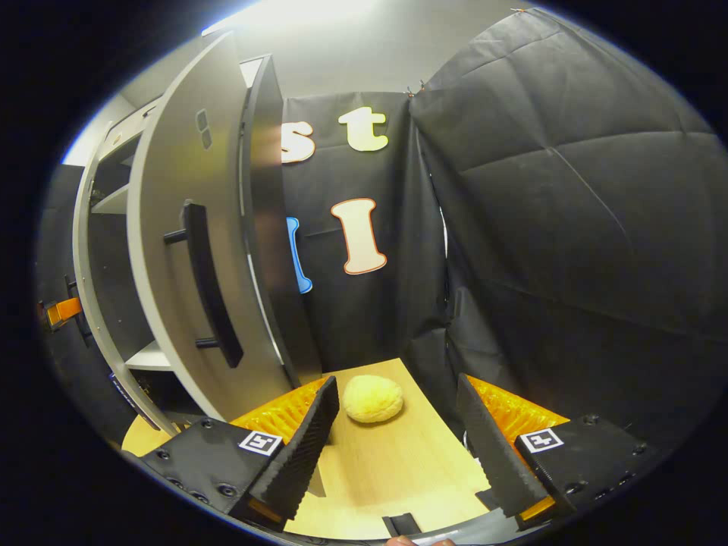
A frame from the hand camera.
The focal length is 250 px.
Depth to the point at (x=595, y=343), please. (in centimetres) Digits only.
31.8
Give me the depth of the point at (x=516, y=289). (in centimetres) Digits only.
56.5
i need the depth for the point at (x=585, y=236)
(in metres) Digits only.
0.315
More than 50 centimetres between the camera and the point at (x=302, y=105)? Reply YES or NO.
YES
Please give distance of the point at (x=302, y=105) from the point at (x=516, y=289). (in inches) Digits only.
45.0
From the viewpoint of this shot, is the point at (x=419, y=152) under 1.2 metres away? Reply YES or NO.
YES
